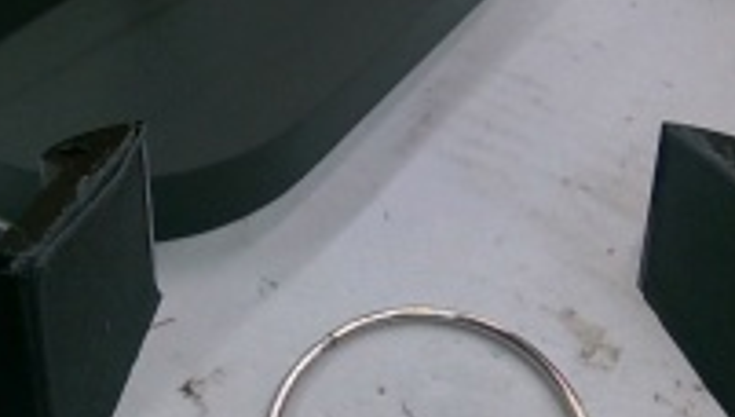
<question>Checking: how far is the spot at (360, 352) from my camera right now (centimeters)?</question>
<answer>About 22.8 cm.</answer>
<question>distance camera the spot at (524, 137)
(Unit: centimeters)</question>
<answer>It's 29.6 cm away.</answer>
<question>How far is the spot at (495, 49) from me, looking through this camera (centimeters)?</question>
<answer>Looks like 32.8 cm.</answer>
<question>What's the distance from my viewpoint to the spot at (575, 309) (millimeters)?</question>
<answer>Estimated at 248 mm.</answer>
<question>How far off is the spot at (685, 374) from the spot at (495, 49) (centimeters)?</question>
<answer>They're about 15.1 cm apart.</answer>
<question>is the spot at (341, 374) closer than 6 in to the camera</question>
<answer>nope</answer>
